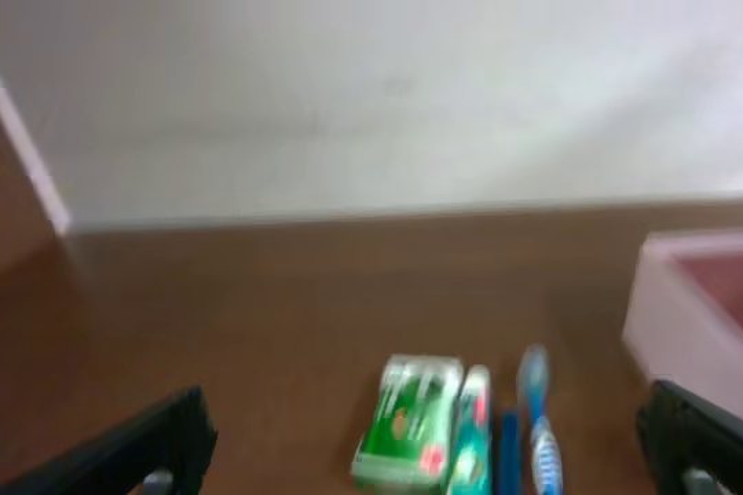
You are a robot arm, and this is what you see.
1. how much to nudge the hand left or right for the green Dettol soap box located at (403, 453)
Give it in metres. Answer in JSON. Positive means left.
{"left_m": 0.015}
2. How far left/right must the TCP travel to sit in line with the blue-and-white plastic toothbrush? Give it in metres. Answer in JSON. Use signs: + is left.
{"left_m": -0.078}
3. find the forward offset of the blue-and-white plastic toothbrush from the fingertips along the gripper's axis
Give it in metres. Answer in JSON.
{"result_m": 0.190}
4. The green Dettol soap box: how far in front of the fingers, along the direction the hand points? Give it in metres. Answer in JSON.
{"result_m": 0.114}
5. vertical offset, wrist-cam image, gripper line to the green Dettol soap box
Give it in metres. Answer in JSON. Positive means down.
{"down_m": 0.154}
